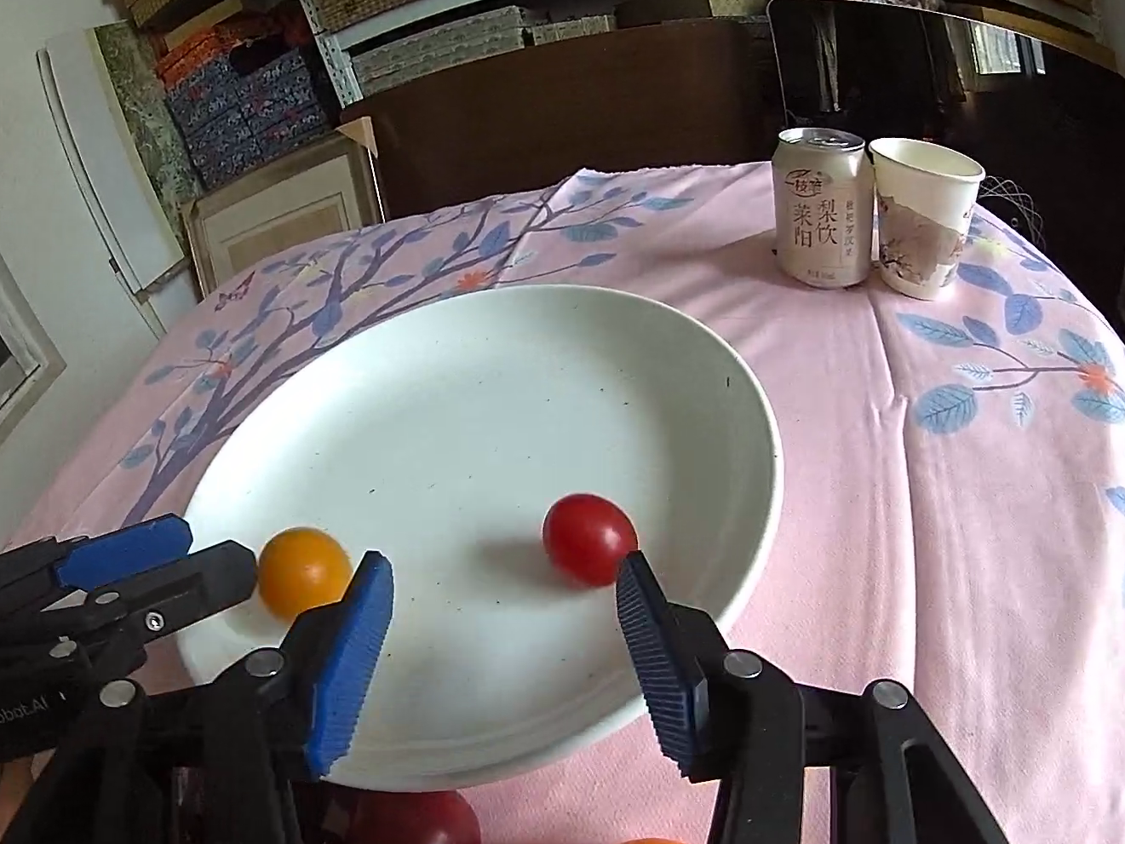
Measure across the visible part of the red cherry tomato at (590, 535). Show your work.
Real size ~ 2.8 cm
Opposite edges: (558, 569), (618, 507)
Apparent size = sqrt((618 - 558)**2 + (569 - 507)**2) = 86 px
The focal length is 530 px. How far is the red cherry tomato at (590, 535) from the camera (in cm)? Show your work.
Distance = focal length * real size / apparent size = 530 * 2.8 / 86 = 17.3 cm
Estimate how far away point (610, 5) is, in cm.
88.7
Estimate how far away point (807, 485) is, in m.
0.180
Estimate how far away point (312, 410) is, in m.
0.279
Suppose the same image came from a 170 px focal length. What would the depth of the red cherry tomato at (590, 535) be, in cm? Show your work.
Distance = focal length * real size / apparent size = 170 * 2.8 / 86 = 5.5 cm
